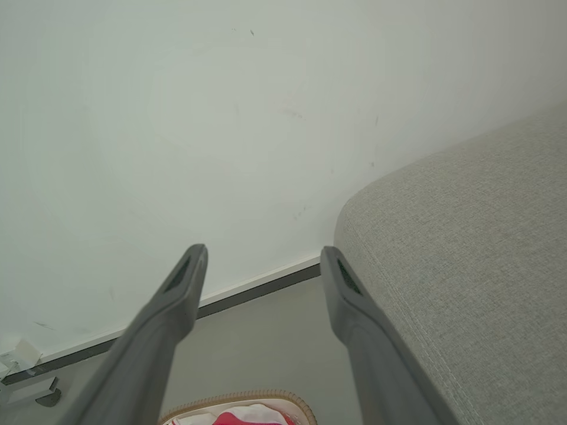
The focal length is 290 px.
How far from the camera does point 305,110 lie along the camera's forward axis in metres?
0.609

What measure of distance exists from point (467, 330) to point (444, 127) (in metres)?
0.563

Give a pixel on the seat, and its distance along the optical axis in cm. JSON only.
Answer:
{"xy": [510, 248], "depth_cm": 24.0}

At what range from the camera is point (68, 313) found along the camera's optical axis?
77.7cm

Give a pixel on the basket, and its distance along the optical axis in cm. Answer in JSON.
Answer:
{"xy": [245, 397], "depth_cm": 43.4}

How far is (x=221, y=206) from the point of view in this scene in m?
0.684

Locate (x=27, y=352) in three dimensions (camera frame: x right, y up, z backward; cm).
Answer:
(-80.5, -43.6, -80.0)

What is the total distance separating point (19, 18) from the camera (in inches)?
18.89

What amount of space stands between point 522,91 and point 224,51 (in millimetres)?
628

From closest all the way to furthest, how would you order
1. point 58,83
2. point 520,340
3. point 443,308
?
point 520,340, point 443,308, point 58,83

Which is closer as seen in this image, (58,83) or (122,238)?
(58,83)

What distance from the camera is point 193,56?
0.545 meters

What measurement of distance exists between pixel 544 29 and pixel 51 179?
1.071m

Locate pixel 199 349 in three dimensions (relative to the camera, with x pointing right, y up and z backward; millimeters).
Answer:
(-229, -371, -739)

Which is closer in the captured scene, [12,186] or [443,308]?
[443,308]

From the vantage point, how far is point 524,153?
32.2cm

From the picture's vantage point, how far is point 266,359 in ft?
2.115

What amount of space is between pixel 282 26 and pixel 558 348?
58.4 cm

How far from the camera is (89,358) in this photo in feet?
2.801
